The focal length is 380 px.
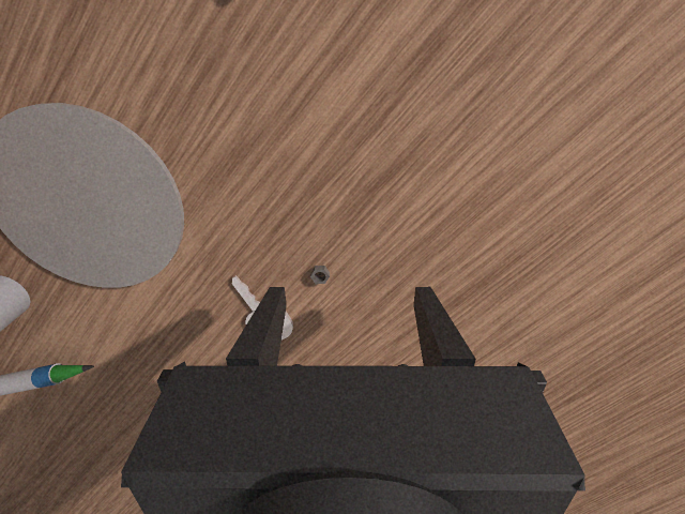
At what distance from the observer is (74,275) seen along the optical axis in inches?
8.68

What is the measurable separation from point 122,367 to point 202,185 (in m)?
0.149

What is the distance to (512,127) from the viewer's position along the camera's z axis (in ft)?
0.610

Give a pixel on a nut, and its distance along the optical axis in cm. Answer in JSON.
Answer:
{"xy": [316, 277], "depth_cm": 22.3}

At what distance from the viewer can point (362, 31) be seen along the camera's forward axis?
6.56 inches

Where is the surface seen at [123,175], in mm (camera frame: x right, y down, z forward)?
(-110, -41, 193)

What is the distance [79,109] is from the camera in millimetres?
178

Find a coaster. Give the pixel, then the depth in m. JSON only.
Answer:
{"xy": [87, 196], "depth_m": 0.198}

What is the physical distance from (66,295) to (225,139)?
0.142 metres

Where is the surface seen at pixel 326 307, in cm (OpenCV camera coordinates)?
(-1.0, 3.1, 23.6)

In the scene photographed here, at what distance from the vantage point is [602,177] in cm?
19.8

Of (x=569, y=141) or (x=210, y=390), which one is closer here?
(x=210, y=390)

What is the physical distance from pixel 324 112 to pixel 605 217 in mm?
161

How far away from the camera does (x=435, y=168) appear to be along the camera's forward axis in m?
0.195

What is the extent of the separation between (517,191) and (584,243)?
0.054 meters

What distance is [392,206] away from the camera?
205mm

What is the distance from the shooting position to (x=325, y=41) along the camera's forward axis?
16.8 cm

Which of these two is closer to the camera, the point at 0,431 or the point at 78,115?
the point at 78,115

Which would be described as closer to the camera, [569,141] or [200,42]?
[200,42]
